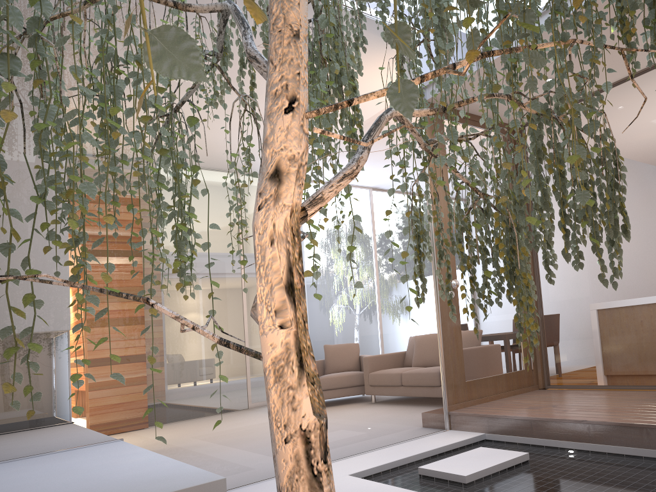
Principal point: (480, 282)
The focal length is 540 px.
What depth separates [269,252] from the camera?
36.4 inches

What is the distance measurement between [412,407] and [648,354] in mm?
1831

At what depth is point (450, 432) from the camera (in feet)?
13.2

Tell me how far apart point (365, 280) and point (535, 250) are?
2146 millimetres

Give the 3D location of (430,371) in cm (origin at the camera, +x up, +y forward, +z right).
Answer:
(-67, 404, -36)

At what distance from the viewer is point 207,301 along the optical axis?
3023mm

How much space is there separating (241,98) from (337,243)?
191cm

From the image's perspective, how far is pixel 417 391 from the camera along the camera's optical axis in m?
3.94

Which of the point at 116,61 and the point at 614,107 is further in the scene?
the point at 614,107

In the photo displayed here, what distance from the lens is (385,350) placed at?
379 centimetres

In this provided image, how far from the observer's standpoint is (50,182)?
1.19 metres

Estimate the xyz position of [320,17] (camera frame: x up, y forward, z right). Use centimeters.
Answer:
(71, 145, -44)

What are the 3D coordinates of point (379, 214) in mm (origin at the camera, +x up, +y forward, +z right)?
(493, 3897, -734)

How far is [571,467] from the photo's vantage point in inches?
114

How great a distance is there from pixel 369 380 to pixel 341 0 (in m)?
2.45

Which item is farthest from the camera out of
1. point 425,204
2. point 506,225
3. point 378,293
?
point 425,204

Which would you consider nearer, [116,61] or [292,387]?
[292,387]

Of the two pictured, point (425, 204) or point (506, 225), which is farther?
point (425, 204)

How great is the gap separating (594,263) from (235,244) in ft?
9.01

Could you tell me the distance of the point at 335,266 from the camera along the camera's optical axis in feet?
11.8

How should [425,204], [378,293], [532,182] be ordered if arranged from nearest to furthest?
[532,182]
[378,293]
[425,204]

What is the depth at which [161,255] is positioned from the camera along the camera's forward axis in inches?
70.3

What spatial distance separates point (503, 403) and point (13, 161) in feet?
10.8
